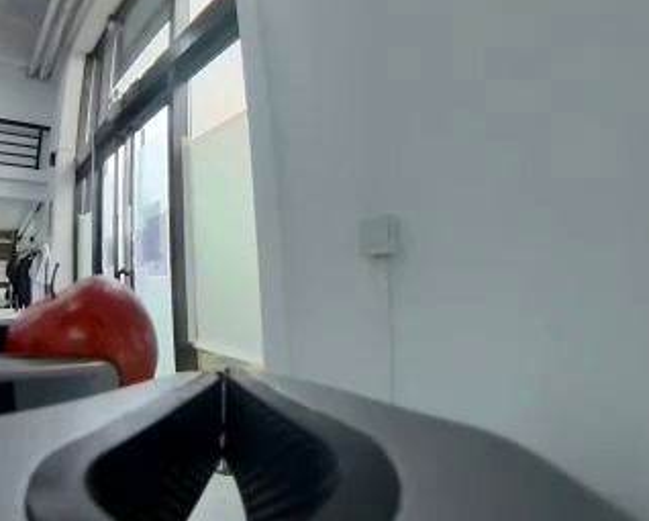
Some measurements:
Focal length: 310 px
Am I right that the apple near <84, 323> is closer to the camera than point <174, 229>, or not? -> yes
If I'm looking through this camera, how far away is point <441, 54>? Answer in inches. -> 23.6 in
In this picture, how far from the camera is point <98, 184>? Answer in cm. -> 239.2 cm
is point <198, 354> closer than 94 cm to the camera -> no
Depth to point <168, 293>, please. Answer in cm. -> 174.7 cm
